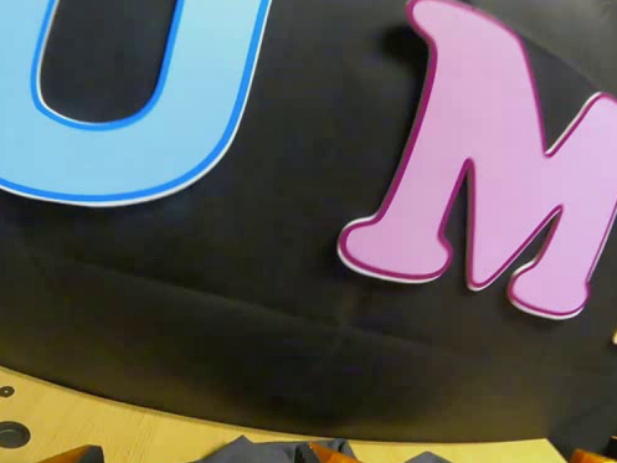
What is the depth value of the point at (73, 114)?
27 cm
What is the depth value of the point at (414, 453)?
51 cm
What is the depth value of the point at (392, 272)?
36 cm
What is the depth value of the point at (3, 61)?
23 cm
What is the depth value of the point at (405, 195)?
33 cm
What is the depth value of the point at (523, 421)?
50 cm
